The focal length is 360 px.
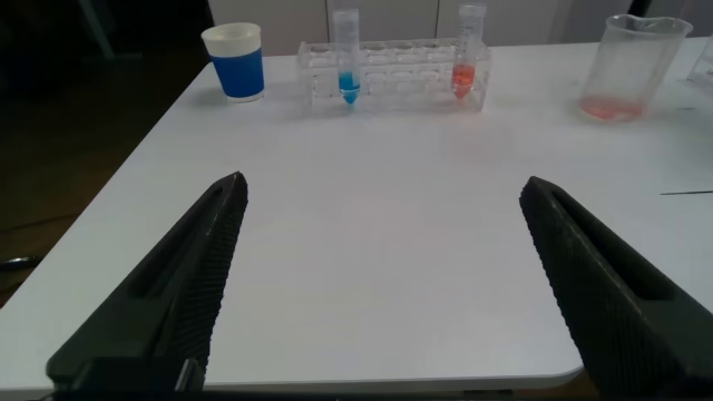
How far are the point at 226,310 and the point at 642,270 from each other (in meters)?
0.24

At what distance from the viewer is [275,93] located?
1.771 feet

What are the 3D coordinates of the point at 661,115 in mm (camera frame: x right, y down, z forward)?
(385, -104, 442)

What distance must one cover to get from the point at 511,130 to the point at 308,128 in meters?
0.25

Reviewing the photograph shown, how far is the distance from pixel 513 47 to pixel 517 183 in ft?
1.30

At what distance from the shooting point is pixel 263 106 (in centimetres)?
50.9

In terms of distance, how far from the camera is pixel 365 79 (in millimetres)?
454

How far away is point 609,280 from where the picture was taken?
7.7cm

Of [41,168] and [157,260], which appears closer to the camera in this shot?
[157,260]

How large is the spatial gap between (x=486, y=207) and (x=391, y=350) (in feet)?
0.54

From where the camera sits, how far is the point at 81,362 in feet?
0.20

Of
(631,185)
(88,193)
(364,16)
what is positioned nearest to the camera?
(631,185)

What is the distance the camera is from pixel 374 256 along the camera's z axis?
0.29m

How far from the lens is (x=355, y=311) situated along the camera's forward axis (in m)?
0.25

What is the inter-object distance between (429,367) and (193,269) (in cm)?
18.5

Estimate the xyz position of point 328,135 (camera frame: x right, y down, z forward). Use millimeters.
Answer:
(-27, -78, 437)

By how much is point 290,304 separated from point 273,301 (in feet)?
0.04

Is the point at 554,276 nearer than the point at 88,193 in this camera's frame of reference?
Yes

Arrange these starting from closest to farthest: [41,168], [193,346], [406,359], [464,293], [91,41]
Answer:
[193,346] → [406,359] → [464,293] → [41,168] → [91,41]

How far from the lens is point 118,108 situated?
2.28 m

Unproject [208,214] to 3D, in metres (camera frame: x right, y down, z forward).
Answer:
(-0.037, 0.004, 0.094)

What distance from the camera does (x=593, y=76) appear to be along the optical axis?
17.01 inches

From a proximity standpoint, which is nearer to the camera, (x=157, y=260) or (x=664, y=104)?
(x=157, y=260)
